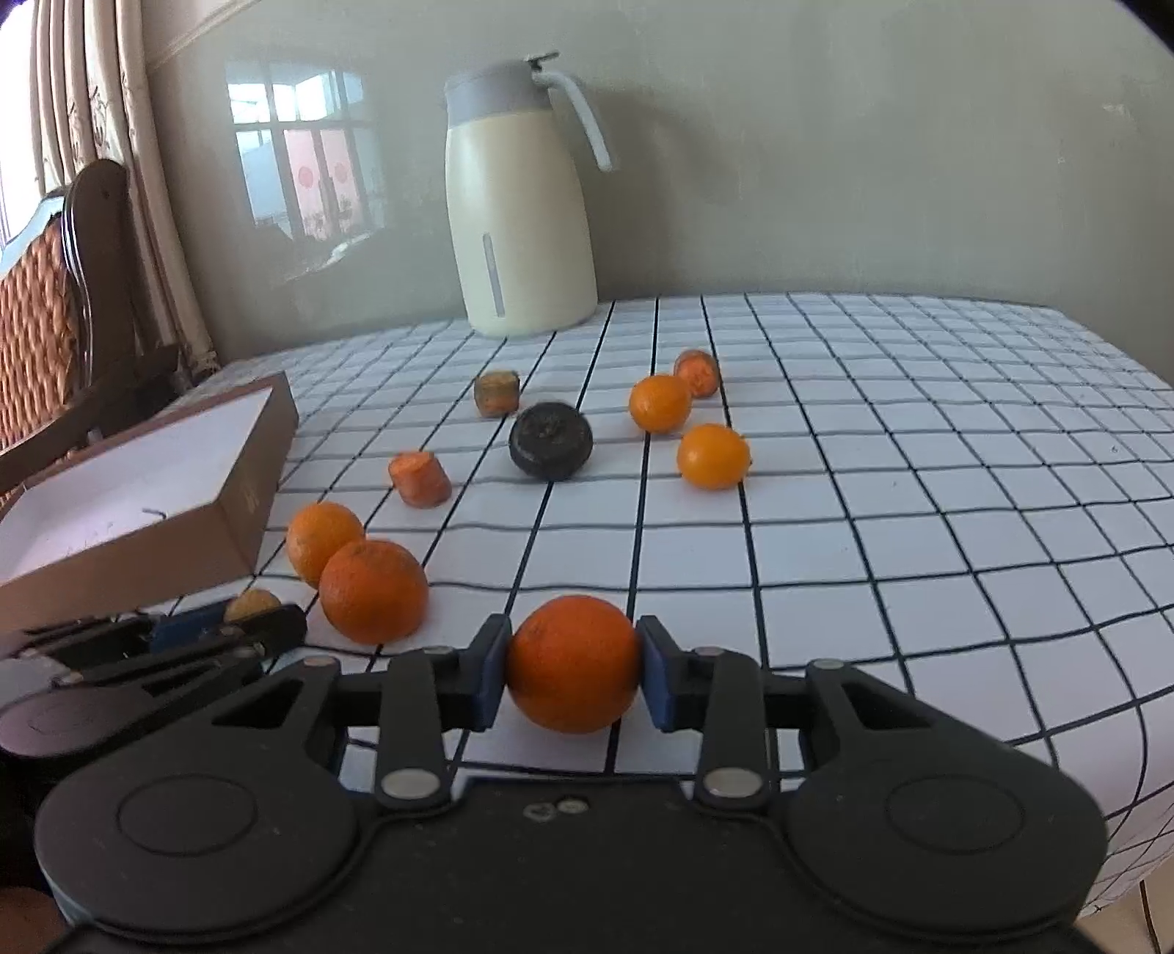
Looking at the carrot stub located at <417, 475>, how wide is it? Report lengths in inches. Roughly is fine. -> around 1 in
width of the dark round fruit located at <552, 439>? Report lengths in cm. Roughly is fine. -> around 4 cm
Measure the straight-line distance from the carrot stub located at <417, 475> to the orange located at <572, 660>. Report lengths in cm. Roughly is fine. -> around 18 cm
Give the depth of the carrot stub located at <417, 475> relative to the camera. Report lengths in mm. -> around 266 mm
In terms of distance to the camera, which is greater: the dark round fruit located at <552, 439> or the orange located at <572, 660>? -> the dark round fruit
